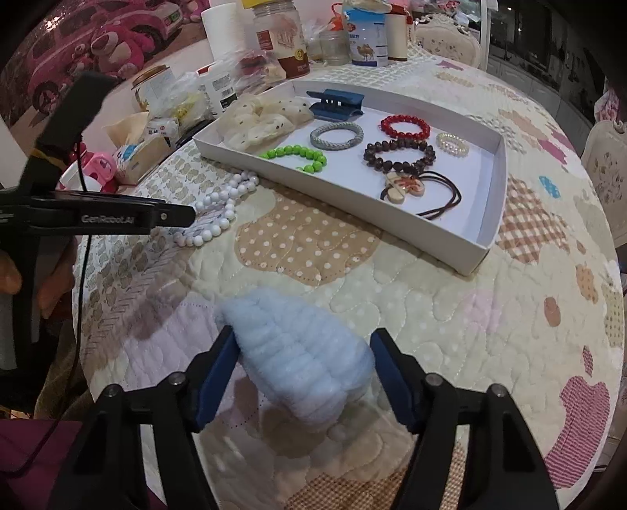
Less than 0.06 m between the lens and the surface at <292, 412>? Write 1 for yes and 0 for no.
0
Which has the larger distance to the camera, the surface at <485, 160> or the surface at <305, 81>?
The surface at <305, 81>.
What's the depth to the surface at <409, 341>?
0.132 m.
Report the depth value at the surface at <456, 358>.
0.119 m.
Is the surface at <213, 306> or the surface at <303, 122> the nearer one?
The surface at <213, 306>.
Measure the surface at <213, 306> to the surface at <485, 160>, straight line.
0.321 m.
